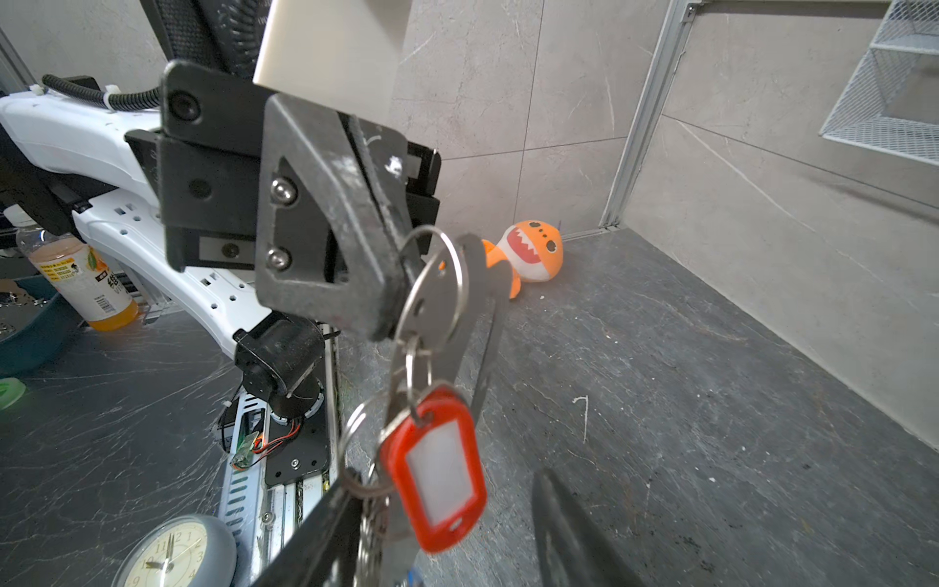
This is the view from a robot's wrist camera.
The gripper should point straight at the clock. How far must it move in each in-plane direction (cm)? You'd go 23.3 cm left and 23.9 cm down.
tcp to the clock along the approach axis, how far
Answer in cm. Something like 10.4 cm.
